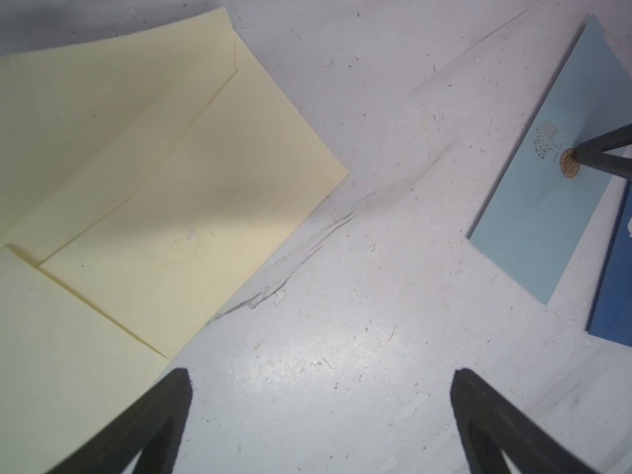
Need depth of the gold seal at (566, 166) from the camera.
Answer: 23.7 centimetres
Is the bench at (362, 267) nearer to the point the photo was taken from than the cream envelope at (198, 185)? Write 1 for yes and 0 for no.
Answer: 0
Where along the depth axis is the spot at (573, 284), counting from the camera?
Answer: 25.1 centimetres
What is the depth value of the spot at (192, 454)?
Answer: 18.6 centimetres
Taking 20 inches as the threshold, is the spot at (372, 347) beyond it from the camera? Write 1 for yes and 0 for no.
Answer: 0
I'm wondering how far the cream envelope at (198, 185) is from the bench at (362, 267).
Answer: 12.5 centimetres
